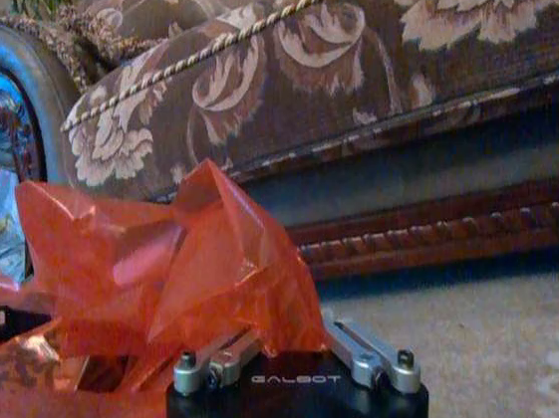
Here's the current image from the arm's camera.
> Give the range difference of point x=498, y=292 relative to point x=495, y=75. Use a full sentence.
The depth of point x=498, y=292 exceeds that of point x=495, y=75 by 17.3 cm.
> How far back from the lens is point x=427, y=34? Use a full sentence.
Measured from the camera, point x=427, y=34 is 43.6 cm away.
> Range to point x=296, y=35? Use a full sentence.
The distance between the lens and point x=296, y=35 is 48.4 cm.
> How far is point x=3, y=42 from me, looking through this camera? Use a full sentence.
The distance from the camera to point x=3, y=42 is 67.6 cm.
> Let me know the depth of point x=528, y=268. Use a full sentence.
From the look of it, point x=528, y=268 is 62.0 cm from the camera.
